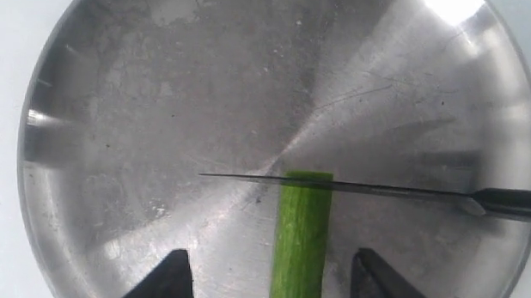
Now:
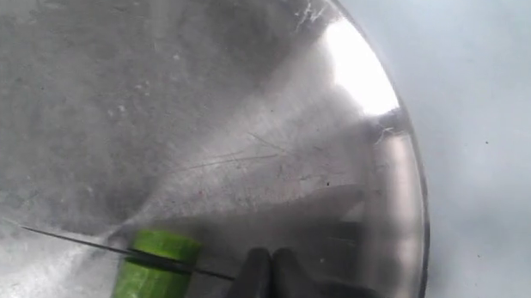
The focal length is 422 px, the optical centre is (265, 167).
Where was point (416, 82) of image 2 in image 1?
out of view
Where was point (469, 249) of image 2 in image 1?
out of view
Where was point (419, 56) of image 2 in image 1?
out of view
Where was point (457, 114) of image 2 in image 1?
out of view
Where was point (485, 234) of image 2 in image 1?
out of view
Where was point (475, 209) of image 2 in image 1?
out of view
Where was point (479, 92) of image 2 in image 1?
out of view
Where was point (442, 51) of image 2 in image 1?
out of view
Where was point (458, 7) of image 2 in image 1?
out of view
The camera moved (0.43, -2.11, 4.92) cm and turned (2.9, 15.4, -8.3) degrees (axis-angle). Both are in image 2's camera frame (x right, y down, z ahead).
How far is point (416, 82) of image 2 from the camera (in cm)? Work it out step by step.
Same point in image 1: out of view, so can't triangulate
Depth ≈ 22.0 cm
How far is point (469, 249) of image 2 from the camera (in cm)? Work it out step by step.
Same point in image 1: out of view, so can't triangulate
Depth ≈ 21.4 cm
